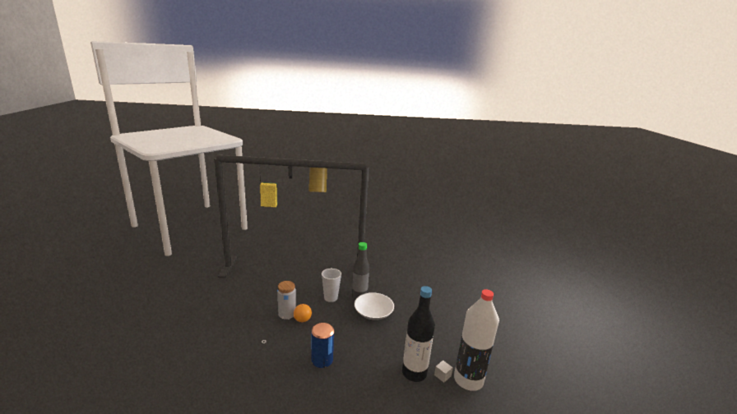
### Looking at this photo, what's the depth of the bowl at x=374, y=305?
1.42 meters

### Out of the can at x=322, y=345 and point x=586, y=213, which is closer in?
the can at x=322, y=345

### how far is it the block at x=443, y=371 to the can at x=322, y=345
0.36 meters

